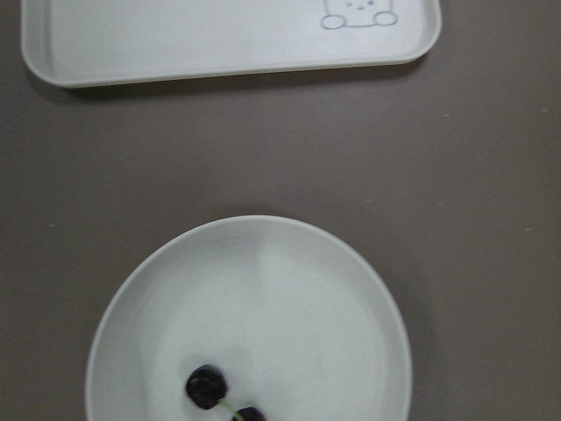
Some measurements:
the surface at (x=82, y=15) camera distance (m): 0.306
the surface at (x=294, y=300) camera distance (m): 0.276
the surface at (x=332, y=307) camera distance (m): 0.275
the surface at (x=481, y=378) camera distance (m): 0.280
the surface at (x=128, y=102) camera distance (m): 0.298
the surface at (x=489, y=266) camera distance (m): 0.293
